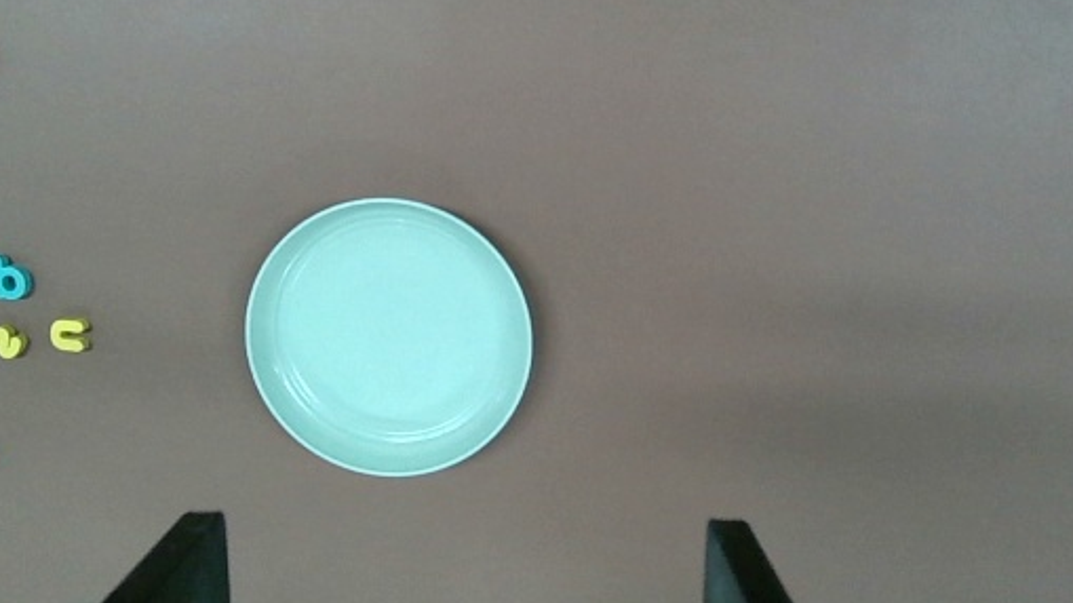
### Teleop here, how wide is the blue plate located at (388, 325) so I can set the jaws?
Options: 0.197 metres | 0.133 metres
0.197 metres

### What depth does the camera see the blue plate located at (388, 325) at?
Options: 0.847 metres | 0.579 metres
0.579 metres

